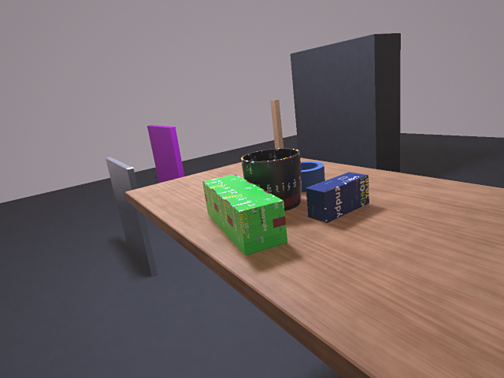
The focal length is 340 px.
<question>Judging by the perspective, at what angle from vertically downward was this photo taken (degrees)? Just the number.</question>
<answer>73</answer>
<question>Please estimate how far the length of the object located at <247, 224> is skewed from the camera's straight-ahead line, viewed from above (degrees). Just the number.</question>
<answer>20</answer>
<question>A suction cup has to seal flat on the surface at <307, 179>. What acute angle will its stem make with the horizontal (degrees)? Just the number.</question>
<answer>0</answer>
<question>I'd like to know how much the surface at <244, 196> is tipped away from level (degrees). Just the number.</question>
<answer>0</answer>
